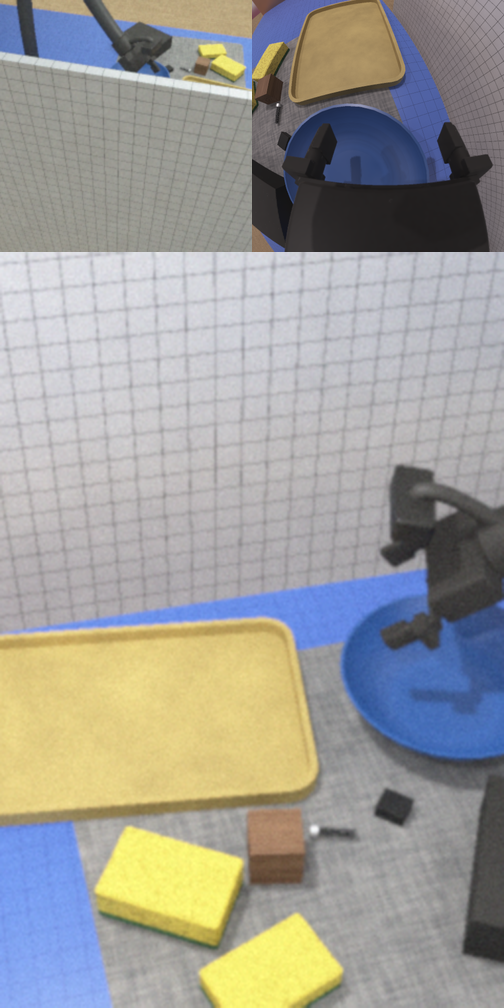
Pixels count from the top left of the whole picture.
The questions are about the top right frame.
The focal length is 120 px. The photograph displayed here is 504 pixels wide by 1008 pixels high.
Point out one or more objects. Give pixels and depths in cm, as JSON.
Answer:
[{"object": "bolt", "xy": [278, 112], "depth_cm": 17.2}, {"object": "block", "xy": [284, 140], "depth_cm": 16.1}, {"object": "bowl", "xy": [362, 148], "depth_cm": 17.0}, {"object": "tray", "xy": [344, 52], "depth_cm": 19.2}, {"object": "box", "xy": [271, 196], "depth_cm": 11.6}, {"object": "sponge", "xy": [271, 60], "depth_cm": 16.2}]

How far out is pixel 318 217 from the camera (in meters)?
0.036

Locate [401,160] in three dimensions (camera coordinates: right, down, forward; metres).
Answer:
(0.030, 0.045, 0.156)

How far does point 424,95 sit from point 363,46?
0.142 metres

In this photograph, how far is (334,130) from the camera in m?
0.161

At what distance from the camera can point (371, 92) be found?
0.185 meters

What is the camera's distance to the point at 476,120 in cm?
33.6

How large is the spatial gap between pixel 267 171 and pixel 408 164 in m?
0.247

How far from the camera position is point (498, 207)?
0.231 metres

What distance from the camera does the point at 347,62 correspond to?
189 mm

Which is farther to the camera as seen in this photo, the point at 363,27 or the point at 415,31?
the point at 415,31

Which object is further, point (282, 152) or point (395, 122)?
point (282, 152)

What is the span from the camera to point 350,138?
0.169 meters

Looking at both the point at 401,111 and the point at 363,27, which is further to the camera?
the point at 363,27

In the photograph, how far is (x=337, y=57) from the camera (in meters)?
0.191

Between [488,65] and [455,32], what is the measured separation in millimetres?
165

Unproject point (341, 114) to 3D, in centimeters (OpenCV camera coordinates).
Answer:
(-4.5, -1.5, 14.8)

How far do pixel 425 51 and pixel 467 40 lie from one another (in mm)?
274
